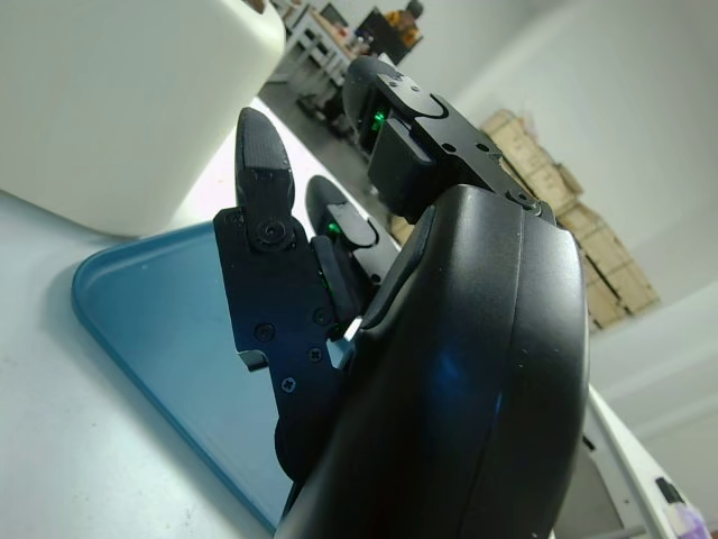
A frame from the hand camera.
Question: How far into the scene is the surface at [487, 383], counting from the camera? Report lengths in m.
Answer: 0.05m

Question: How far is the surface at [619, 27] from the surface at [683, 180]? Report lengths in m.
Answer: 1.45m

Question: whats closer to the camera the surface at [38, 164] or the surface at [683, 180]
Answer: The surface at [38, 164]

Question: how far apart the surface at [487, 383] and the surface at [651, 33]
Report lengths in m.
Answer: 4.23m

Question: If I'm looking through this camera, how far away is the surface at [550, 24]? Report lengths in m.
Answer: 3.07m

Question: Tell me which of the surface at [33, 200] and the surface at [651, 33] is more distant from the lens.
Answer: The surface at [651, 33]

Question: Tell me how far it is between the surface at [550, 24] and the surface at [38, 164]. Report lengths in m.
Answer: 4.16m

